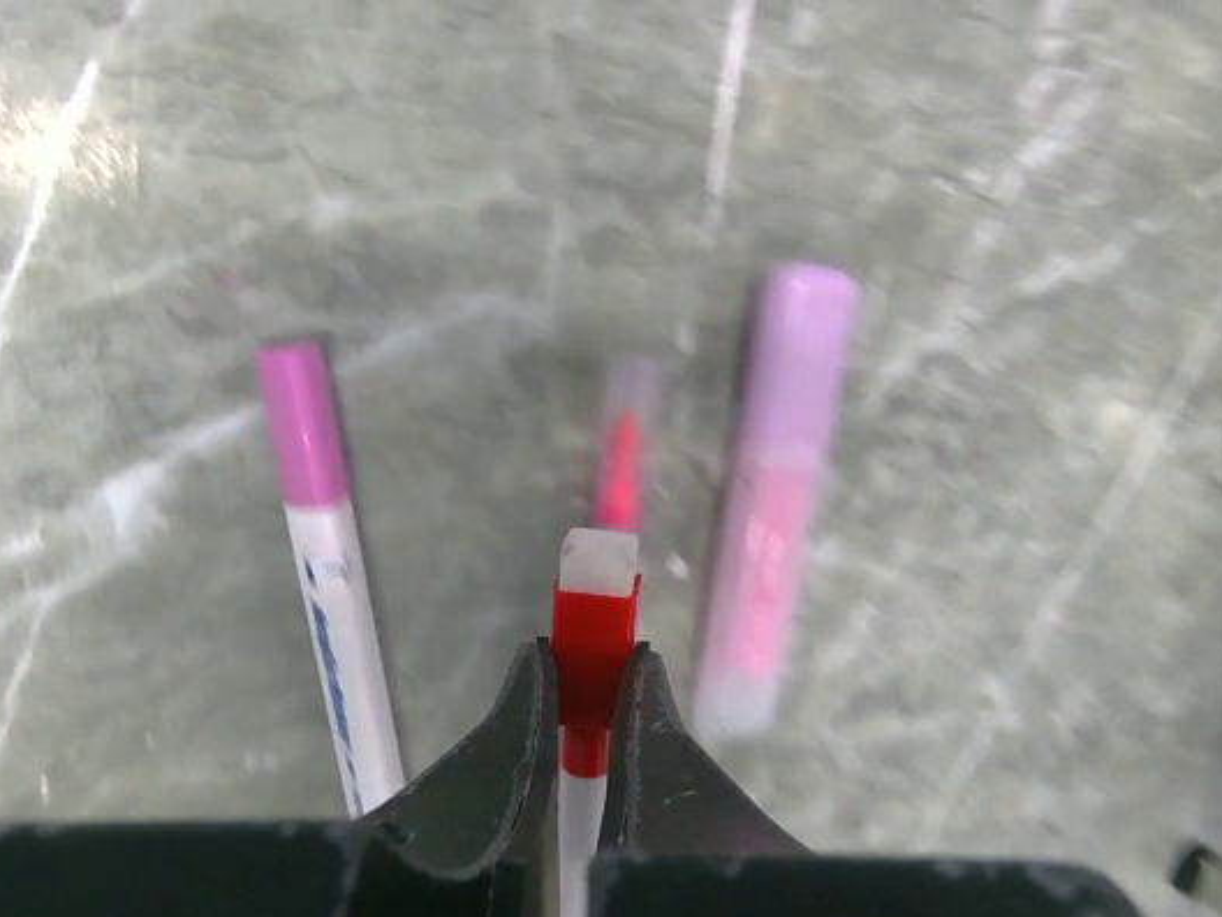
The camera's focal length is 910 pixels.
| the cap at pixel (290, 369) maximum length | 3.1 cm |
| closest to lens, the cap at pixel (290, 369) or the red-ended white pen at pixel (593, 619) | the red-ended white pen |
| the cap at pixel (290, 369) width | 1.3 cm |
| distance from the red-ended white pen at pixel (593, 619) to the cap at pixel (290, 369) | 8.0 cm |
